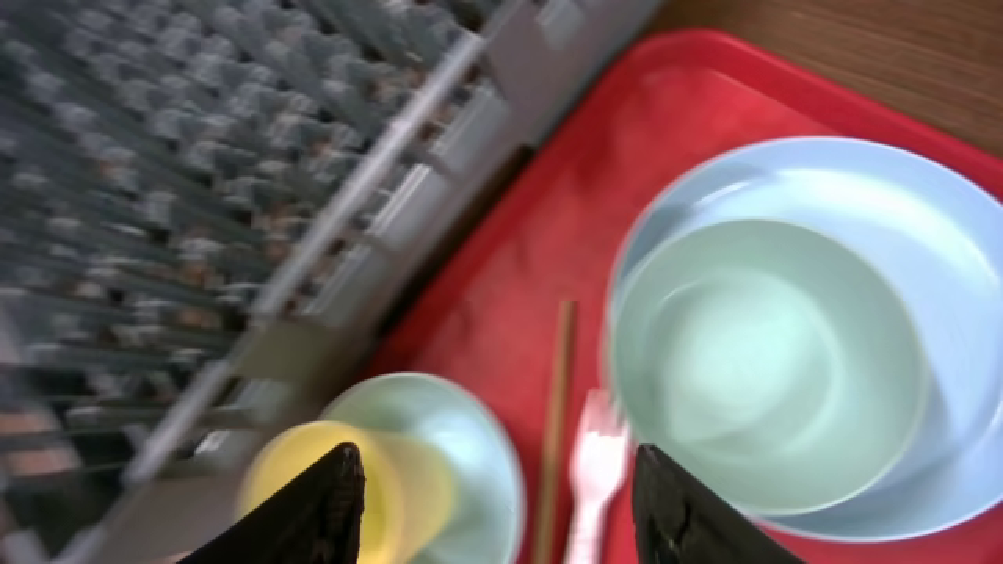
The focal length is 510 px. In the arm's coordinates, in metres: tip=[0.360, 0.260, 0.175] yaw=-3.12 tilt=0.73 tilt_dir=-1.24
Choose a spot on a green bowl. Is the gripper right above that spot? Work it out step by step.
Green bowl: pixel (771, 373)
Going straight down, the gripper lands at: (587, 434)
Offset right in the image: about 0.090 m
Offset up in the image: about 0.029 m
Image right, in the arm's axes = (cos(yaw), sin(yaw)) = (cos(-3.12), sin(-3.12)) = (-1.000, -0.022)
Image up, in the arm's axes = (-sin(yaw), cos(yaw)) = (0.022, -1.000)
Move = offset right * image right + offset up * image up = 0.090 * (-1.000, -0.022) + 0.029 * (0.022, -1.000) = (-0.089, -0.031) m
Goal = tip + move = (0.360, 0.260) + (-0.089, -0.031) = (0.271, 0.229) m
Distance to move = sqrt((-0.089)^2 + (-0.031)^2) = 0.094 m
Lined up (within 0.02 m)? 0.094 >= 0.02, so no
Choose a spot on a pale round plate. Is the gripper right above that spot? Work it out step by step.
Pale round plate: pixel (412, 404)
Going straight down, the gripper lands at: (587, 434)
Offset right in the image: about -0.091 m
Offset up in the image: about 0.014 m
Image right, in the arm's axes = (cos(yaw), sin(yaw)) = (cos(-3.12), sin(-3.12)) = (-1.000, -0.022)
Image up, in the arm's axes = (-sin(yaw), cos(yaw)) = (0.022, -1.000)
Move = offset right * image right + offset up * image up = -0.091 * (-1.000, -0.022) + 0.014 * (0.022, -1.000) = (0.091, -0.012) m
Goal = tip + move = (0.360, 0.260) + (0.091, -0.012) = (0.451, 0.248) m
Distance to move = sqrt(0.091^2 + (-0.012)^2) = 0.092 m
Lined up (within 0.02 m)? 0.092 >= 0.02, so no
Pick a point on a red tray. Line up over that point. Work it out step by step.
Red tray: pixel (698, 96)
Going straight down, the gripper lands at: (587, 434)
Offset right in the image: about 0.070 m
Offset up in the image: about 0.188 m
Image right, in the arm's axes = (cos(yaw), sin(yaw)) = (cos(-3.12), sin(-3.12)) = (-1.000, -0.022)
Image up, in the arm's axes = (-sin(yaw), cos(yaw)) = (0.022, -1.000)
Move = offset right * image right + offset up * image up = 0.070 * (-1.000, -0.022) + 0.188 * (0.022, -1.000) = (-0.066, -0.190) m
Goal = tip + move = (0.360, 0.260) + (-0.066, -0.190) = (0.294, 0.070) m
Distance to move = sqrt((-0.066)^2 + (-0.190)^2) = 0.201 m
Lined up before the move (within 0.02 m)? 0.201 >= 0.02, so no
